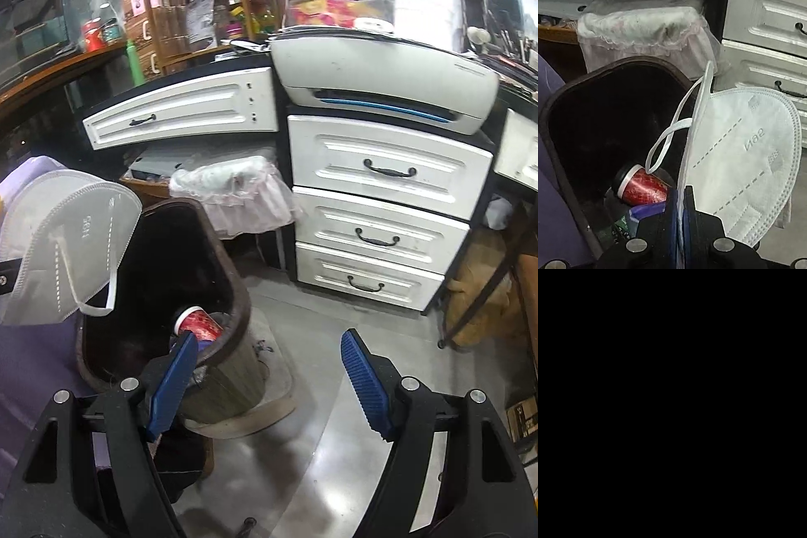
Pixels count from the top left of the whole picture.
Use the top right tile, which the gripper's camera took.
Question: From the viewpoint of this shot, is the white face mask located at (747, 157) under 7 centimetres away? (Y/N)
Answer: N

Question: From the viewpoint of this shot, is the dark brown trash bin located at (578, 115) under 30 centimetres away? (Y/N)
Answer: N

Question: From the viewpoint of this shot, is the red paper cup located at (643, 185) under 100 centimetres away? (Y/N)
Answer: Y

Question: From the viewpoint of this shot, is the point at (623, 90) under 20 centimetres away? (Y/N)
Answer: N

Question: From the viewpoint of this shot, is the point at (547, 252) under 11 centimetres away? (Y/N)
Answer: N

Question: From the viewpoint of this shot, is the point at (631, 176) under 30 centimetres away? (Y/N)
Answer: N

